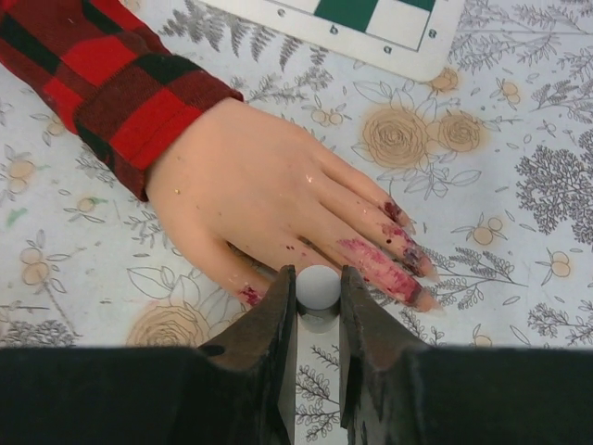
Operator: Estimate the camera's range to the small round white cap at x=319, y=288. Answer in inches. Roughly is fine.
Robot: 5in
Operator: Now determine: pixel x=466, y=31 or pixel x=134, y=289, which is farther from the camera?
Robot: Pixel x=466, y=31
Operator: Where along the depth axis is pixel x=34, y=146, counting from the camera? Answer in inches. Roughly is fine.
Robot: 9in
Operator: Which has more distance from the camera: pixel x=53, y=144 or pixel x=376, y=261?
Robot: Pixel x=53, y=144
Operator: From the camera, how far is pixel x=253, y=168? Answer in inches. Roughly is fine.
Robot: 7in
Operator: Determine whether pixel x=390, y=244 is positioned at a distance of less than 10in from the camera. Yes or no?
Robot: Yes
